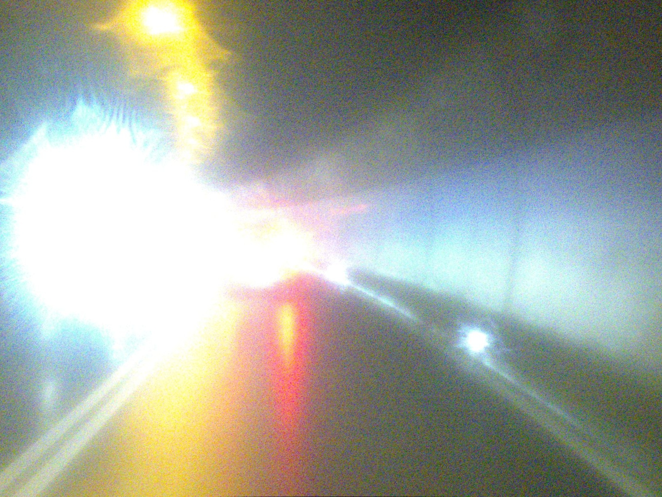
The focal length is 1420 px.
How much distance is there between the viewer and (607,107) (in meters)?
16.4

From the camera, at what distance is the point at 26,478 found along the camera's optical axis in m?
8.61

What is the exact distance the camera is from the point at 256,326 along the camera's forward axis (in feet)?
101

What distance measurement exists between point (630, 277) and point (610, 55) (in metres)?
2.57

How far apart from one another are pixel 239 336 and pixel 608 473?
22191 mm

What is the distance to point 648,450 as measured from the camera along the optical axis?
888 centimetres

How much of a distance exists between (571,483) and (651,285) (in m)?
6.32

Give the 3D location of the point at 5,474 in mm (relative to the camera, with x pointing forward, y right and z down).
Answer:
(8402, -1924, 1324)

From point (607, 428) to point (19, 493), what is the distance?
14.0 ft

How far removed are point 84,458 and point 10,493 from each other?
1352mm

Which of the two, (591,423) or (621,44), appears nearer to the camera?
(591,423)

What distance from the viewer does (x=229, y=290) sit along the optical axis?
30.7 meters

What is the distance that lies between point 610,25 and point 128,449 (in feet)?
26.5

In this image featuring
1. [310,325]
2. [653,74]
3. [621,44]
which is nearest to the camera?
[653,74]

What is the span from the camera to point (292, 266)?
30.8m

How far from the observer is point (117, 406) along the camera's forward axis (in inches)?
474

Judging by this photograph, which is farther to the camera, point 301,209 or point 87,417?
point 301,209

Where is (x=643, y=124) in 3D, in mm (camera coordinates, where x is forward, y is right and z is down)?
(14845, 3272, -1293)

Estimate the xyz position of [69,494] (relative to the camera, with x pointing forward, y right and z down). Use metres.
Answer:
(8.56, -1.57, 1.47)

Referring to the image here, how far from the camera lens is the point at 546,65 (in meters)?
19.1

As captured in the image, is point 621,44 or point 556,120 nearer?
point 621,44

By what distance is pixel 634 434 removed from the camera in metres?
9.35

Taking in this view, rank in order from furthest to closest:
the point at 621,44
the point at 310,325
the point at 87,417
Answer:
the point at 310,325 → the point at 621,44 → the point at 87,417
